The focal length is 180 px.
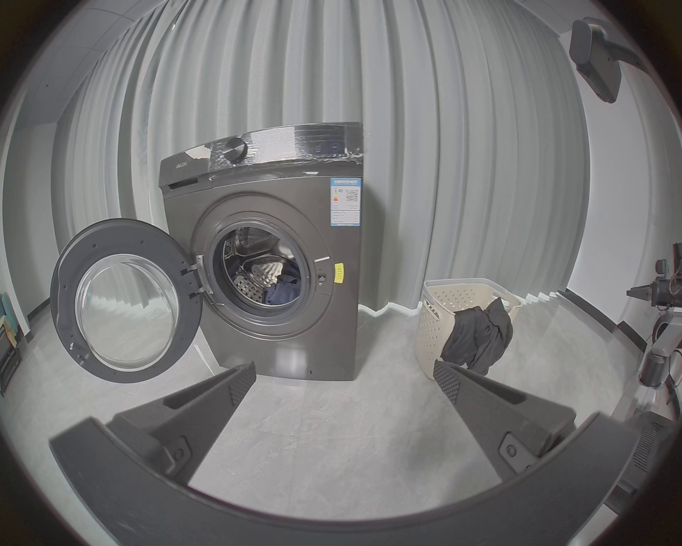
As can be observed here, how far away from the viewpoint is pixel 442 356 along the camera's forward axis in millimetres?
532

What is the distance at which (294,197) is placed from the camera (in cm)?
39.9

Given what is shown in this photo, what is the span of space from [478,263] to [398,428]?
106.7 centimetres

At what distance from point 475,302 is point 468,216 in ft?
1.689

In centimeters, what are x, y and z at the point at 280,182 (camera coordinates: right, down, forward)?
(-13.8, -20.4, 38.4)

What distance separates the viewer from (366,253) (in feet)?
3.344

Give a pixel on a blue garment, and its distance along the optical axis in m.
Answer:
[283,291], 0.681 m

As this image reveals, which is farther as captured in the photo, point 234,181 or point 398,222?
point 398,222

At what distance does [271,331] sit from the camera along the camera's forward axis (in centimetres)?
56.3

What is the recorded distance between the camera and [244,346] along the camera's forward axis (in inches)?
23.55

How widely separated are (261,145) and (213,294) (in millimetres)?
465

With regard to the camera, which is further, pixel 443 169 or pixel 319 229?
pixel 443 169

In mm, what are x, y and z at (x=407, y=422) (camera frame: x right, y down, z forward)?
(228, 514, 496)

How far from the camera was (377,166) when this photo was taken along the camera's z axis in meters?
0.818

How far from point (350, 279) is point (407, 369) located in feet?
1.746

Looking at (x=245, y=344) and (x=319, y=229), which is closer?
(x=319, y=229)

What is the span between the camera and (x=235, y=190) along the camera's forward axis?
1.280ft

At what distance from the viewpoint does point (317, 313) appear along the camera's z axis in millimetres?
527
